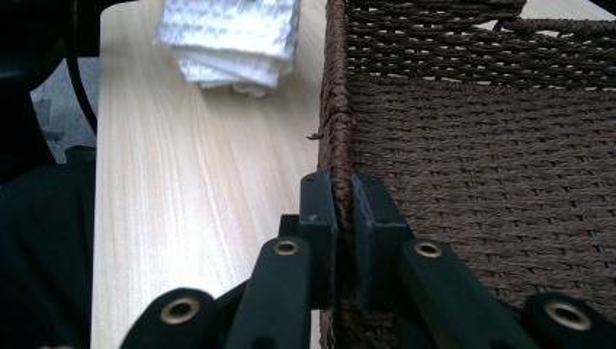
Question: depth from camera for the spot at x=454, y=194
Answer: Roughly 0.227 m

Question: The spot at x=164, y=19 is how far from the camera?
Answer: Roughly 0.239 m

Question: Checking: how far is the spot at x=164, y=76 from the spot at x=600, y=48?
Answer: Roughly 0.393 m

Question: How much more distant from the viewpoint is the spot at x=600, y=48 than the spot at x=454, y=192?
Answer: Roughly 0.040 m

Question: For this image, determine the depth of the spot at x=182, y=201.
Answer: Roughly 0.231 m

